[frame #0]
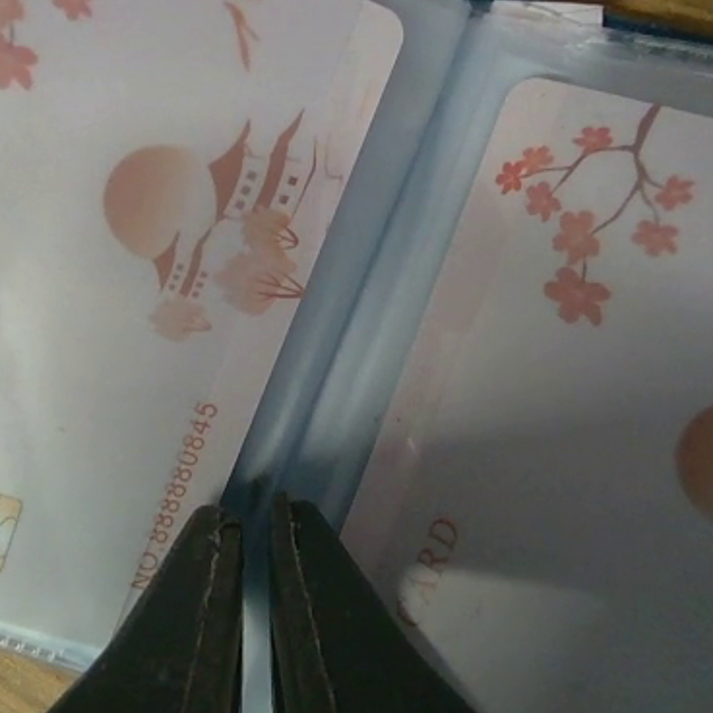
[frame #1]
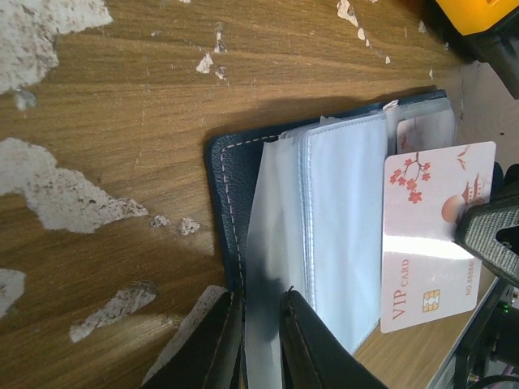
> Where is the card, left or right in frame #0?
Left.
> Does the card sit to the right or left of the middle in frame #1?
Right.
